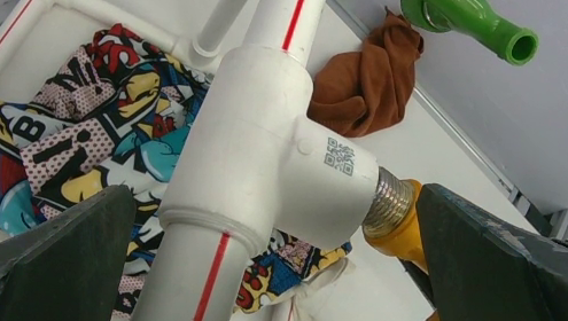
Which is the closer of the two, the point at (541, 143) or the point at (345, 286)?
The point at (345, 286).
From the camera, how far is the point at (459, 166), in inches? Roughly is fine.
Roughly 30in.
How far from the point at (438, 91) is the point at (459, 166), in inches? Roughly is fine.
Roughly 6in.
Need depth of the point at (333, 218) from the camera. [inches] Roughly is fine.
Roughly 6in.
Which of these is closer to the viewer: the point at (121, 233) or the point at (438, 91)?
The point at (121, 233).
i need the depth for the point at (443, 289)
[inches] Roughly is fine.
Roughly 5in.
